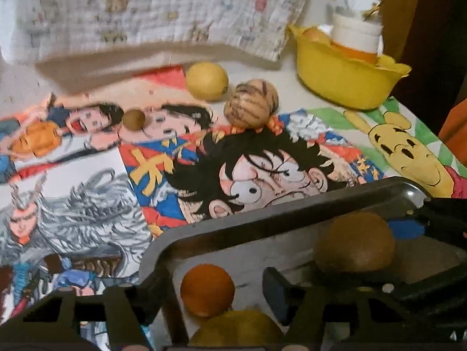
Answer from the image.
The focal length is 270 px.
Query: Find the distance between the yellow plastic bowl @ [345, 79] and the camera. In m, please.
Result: Around 0.338 meters
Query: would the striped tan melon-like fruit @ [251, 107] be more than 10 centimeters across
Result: No
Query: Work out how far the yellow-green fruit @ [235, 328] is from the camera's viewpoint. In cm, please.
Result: Around 11.9 centimeters
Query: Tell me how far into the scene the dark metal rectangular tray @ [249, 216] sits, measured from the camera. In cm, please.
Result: Around 21.1 centimeters
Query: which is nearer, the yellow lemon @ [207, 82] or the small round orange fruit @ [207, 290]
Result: The small round orange fruit
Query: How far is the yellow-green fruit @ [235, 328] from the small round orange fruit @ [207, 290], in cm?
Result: Around 3.7 centimeters
